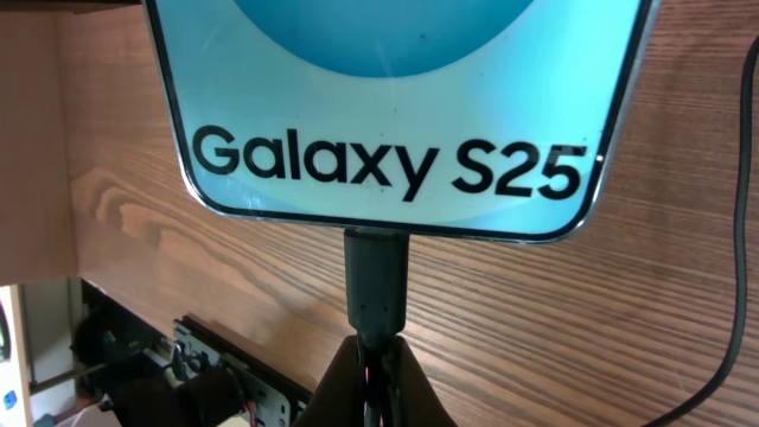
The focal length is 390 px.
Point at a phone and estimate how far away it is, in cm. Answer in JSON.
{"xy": [415, 116], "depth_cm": 5.9}
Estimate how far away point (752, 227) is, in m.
0.209
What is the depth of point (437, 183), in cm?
6.3
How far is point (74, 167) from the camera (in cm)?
71.9
